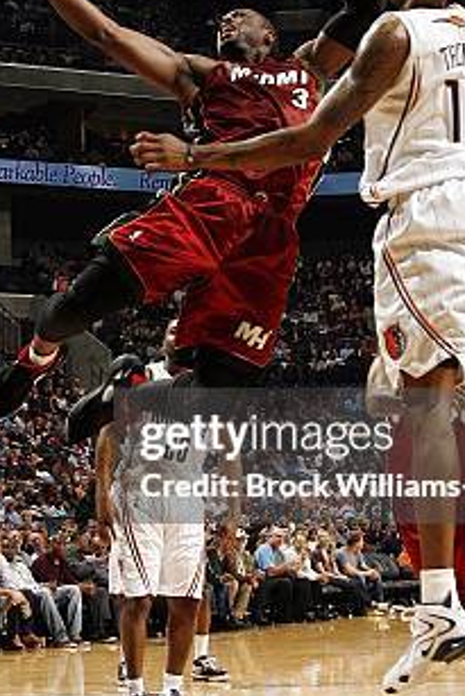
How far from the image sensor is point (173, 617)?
8.02 m

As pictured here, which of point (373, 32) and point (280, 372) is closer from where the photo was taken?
point (373, 32)

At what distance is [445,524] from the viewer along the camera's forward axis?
4651 millimetres

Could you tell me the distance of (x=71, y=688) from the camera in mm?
10799

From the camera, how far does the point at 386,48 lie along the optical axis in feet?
15.5

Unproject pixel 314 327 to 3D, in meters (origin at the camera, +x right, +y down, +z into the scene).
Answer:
(1.47, -0.37, 30.18)

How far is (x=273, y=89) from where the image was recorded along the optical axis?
6290 millimetres

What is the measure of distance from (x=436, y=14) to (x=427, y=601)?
1.68 metres

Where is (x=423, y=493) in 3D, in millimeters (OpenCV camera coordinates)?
(524, 398, 4640)

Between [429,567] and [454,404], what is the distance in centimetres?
47

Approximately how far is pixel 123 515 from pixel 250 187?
2948mm

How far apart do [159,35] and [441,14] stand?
27053mm

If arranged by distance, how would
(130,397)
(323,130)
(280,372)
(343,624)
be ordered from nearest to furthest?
(323,130)
(130,397)
(343,624)
(280,372)

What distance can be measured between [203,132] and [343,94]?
5.13ft

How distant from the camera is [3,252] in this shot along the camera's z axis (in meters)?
31.5

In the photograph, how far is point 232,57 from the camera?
6.35 m

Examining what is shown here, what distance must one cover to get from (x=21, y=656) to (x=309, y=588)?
14.7 feet

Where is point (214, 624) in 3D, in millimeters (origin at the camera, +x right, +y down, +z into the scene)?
(-179, 2712, 16667)

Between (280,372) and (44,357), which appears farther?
(280,372)

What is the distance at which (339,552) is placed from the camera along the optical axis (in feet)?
61.9

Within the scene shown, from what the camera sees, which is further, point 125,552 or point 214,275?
point 125,552

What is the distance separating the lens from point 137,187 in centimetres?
3091

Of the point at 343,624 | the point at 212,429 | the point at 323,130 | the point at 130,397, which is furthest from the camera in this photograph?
the point at 343,624
